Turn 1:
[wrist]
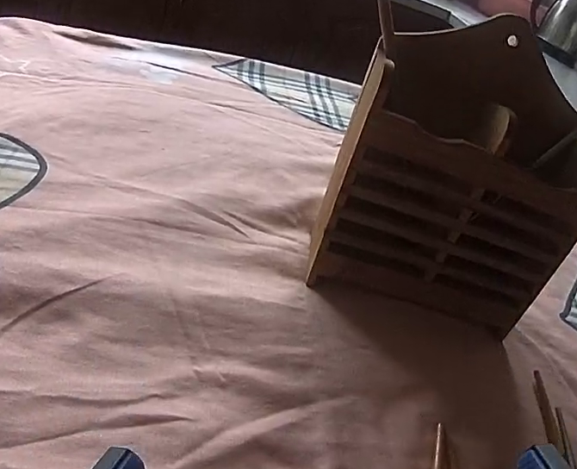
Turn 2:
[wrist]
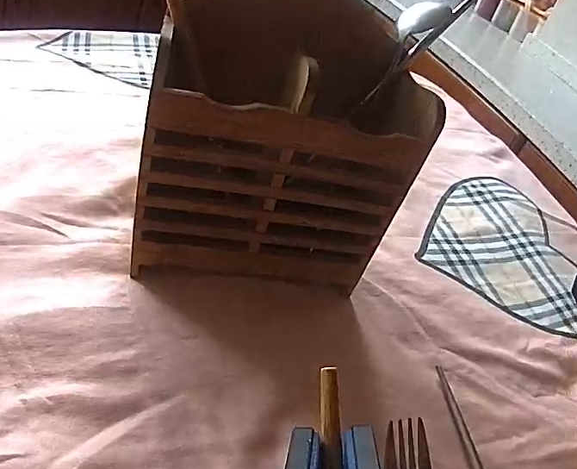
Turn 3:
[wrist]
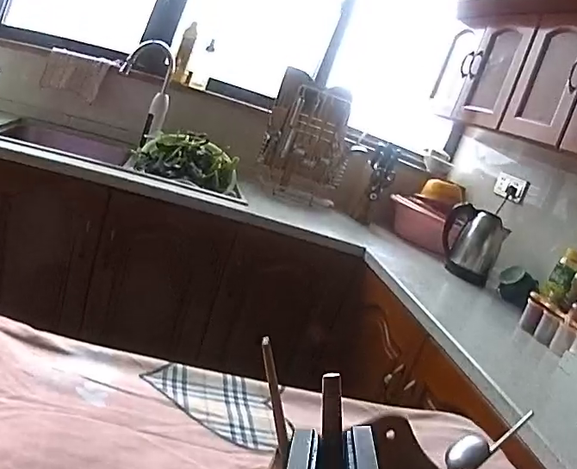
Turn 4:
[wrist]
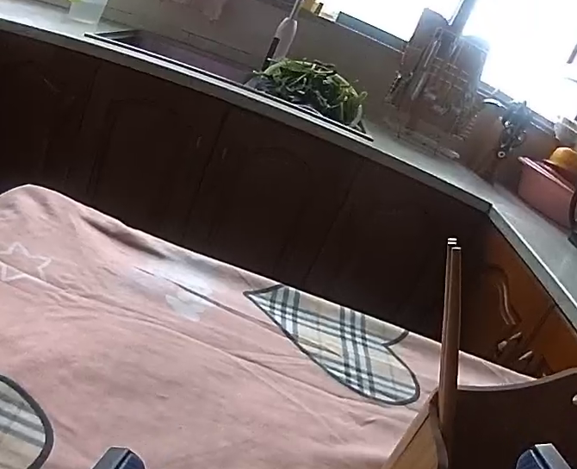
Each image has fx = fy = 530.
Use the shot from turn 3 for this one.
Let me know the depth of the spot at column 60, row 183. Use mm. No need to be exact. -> 1277 millimetres.
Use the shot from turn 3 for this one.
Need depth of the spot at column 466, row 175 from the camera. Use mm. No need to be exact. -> 2104 millimetres.
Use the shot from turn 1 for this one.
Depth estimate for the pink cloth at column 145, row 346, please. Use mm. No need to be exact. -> 242 millimetres.
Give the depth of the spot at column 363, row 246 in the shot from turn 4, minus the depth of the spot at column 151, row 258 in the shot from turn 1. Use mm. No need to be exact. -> 1094 millimetres.
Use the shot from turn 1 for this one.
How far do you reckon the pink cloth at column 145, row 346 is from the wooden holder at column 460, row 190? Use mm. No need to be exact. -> 178 millimetres.
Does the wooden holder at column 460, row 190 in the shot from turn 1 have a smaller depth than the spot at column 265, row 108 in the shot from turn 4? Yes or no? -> Yes.
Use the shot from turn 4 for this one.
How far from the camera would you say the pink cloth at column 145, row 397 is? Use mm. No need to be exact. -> 354 millimetres.
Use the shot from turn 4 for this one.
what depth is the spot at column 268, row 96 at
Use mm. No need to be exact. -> 1306 millimetres.
